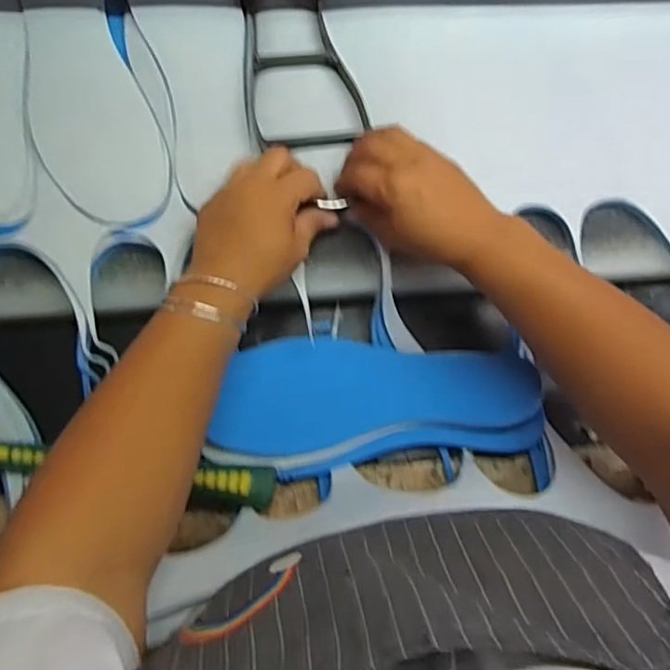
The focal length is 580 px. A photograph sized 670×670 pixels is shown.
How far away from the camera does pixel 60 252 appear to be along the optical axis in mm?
451

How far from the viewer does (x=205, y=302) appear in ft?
1.313

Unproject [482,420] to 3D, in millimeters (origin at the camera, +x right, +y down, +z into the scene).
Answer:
(120, 67, 474)

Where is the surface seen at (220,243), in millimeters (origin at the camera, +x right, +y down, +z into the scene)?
(-84, -68, 418)

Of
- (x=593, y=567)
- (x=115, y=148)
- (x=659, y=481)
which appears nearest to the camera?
(x=593, y=567)

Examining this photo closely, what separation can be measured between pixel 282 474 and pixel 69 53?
395 mm

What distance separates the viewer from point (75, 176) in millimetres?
466

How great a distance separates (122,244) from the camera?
0.466 metres

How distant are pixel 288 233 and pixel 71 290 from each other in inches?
6.82

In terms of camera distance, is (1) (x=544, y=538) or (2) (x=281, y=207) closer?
(1) (x=544, y=538)

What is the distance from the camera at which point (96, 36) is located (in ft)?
1.581

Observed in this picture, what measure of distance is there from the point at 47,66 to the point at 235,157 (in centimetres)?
17.4

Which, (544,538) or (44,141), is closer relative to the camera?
(544,538)

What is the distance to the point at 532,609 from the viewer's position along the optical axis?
0.248 meters

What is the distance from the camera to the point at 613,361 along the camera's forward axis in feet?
1.232

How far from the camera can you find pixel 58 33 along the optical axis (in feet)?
1.566

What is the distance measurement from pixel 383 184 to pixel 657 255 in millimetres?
279

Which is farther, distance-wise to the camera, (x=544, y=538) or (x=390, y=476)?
(x=390, y=476)

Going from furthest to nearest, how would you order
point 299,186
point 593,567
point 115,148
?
point 115,148
point 299,186
point 593,567

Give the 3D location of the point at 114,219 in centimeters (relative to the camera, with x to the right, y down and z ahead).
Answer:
(-17.9, -9.6, 46.8)

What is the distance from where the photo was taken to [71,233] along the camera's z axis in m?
0.456

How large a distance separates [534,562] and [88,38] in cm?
51.6

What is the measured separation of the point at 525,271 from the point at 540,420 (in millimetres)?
148
